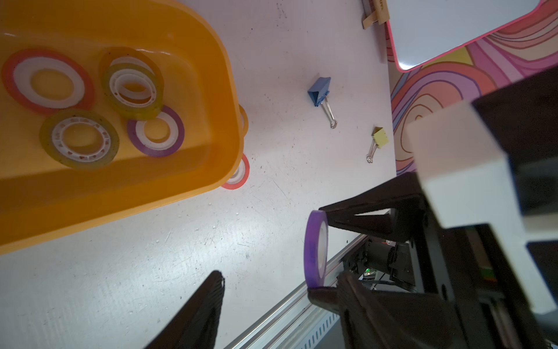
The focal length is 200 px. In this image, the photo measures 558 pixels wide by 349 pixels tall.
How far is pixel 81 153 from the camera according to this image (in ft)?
0.577

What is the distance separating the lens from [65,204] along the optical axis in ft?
0.574

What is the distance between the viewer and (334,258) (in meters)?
0.433

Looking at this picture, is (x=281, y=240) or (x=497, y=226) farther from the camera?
(x=281, y=240)

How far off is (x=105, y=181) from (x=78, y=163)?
2.9 centimetres

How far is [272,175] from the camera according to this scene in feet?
1.058

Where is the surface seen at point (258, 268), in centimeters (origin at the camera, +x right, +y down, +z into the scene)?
(-3.3, 14.3, 30.8)

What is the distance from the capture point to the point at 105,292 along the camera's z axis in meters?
0.196

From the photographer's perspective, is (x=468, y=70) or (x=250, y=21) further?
(x=468, y=70)

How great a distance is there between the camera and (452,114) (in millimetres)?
74

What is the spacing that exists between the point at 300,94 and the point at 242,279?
1.011ft

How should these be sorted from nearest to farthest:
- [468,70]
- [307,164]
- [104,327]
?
[104,327] < [307,164] < [468,70]

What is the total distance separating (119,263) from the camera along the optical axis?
202 millimetres

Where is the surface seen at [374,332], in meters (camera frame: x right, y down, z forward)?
(0.030, 0.047, 0.061)

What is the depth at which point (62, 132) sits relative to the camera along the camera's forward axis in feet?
0.540

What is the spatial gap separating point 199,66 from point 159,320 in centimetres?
28.4

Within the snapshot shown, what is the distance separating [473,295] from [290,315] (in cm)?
32.3
